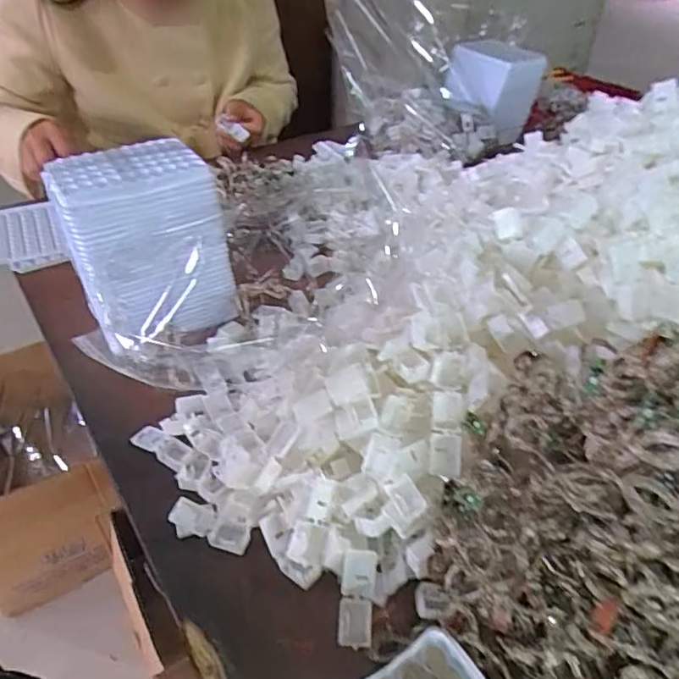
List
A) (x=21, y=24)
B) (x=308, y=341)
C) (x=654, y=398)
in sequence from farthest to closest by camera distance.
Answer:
(x=21, y=24), (x=308, y=341), (x=654, y=398)

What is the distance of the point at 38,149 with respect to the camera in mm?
708

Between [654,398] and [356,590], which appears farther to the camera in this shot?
[356,590]

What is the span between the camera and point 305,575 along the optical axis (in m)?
0.359

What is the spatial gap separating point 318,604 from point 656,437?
0.223 metres

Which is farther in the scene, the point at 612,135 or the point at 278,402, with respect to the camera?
the point at 612,135

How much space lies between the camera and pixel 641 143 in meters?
0.506

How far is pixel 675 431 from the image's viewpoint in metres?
0.269

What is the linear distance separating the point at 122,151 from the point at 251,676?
43.4 centimetres

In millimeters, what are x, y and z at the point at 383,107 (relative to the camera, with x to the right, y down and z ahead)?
(68, -363, 877)

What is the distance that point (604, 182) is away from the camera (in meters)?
0.511

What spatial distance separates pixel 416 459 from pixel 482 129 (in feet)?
2.156

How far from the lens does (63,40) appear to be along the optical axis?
84.5 centimetres

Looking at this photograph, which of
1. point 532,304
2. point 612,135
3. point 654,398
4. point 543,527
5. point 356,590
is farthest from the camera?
point 612,135

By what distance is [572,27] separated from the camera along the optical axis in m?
1.254

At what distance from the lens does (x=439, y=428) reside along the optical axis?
0.379m

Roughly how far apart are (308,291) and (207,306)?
0.106m

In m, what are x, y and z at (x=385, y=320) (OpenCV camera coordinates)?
(0.036, -0.015, 0.437)

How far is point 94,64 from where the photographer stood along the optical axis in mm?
849

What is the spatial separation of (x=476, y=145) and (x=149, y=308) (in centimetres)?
60.1

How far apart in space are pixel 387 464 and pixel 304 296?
10.18 inches

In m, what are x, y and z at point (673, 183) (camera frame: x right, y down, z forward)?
(0.268, -0.125, 0.450)

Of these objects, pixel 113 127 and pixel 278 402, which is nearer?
pixel 278 402
